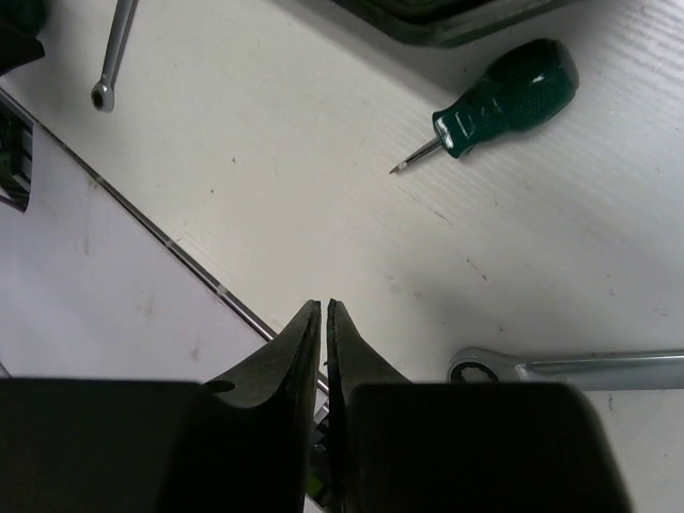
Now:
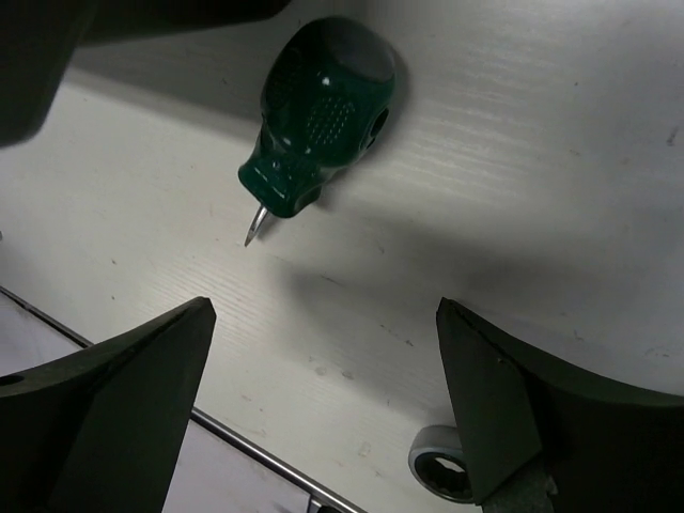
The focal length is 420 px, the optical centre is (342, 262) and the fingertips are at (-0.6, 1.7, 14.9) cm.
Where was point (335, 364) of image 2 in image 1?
[409, 285]
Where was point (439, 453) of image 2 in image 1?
[478, 364]
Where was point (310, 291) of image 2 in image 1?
[419, 221]
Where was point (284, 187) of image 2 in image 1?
[472, 131]
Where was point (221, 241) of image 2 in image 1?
[359, 166]
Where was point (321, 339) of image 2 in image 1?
[408, 262]
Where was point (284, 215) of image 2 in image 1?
[454, 153]
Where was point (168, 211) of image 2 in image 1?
[320, 131]
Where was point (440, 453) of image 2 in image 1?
[481, 365]
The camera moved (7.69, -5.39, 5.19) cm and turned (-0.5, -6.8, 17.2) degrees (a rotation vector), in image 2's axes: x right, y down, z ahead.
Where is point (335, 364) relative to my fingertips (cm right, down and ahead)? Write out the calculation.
Match in image 1: (409, 285)
Lens distortion: small
With the camera's turn undone = (409, 285) rotated by (0.5, 6.8, -17.2) degrees = (464, 253)
Parallax in x = 464 - 335 = 129 px
Pixels from centre = 464 - 342 = 122 px
Depth = (focal length · move right - pixels from centre · move ahead) / parallax = (420 · 7.69 - 122 · 5.19) / 129 = (3229.8 - 633.18) / 129 = 2596.62 / 129 = 20.1 cm
Right of the camera = (x - centre x) · depth / focal length = (335 - 342) · 20.1 / 420 = -0.3 cm
Down from the camera = (y - centre y) · depth / focal length = (364 - 262) · 20.1 / 420 = 4.9 cm
Offset = (right, down, depth) - fingertips = (-0.3, 4.9, 20.1) - (-0.6, 1.7, 14.9) = (0.3, 3.2, 5.2) cm
Would closing now pinch that exact spot? no
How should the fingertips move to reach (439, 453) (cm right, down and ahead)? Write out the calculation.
Match in image 1: (478, 364)
Lens distortion: small
With the camera's turn undone = (478, 364) rotated by (0.5, 6.8, -17.2) degrees = (560, 311)
Parallax in y = 311 - 453 = -142 px
Pixels from centre = 311 - 262 = 49 px
Depth = (focal length · move down - pixels from centre · move ahead) / parallax = (420 · (-5.39) - 49 · 5.19) / (-142) = (-2263.8 - 254.31) / (-142) = -2518.11 / (-142) = 17.7 cm
Right of the camera = (x - centre x) · depth / focal length = (439 - 342) · 17.7 / 420 = 4.1 cm
Down from the camera = (y - centre y) · depth / focal length = (453 - 262) · 17.7 / 420 = 8.0 cm
Offset = (right, down, depth) - fingertips = (4.1, 8.0, 17.7) - (-0.6, 1.7, 14.9) = (4.7, 6.3, 2.8) cm
Would closing now pinch that exact spot? no
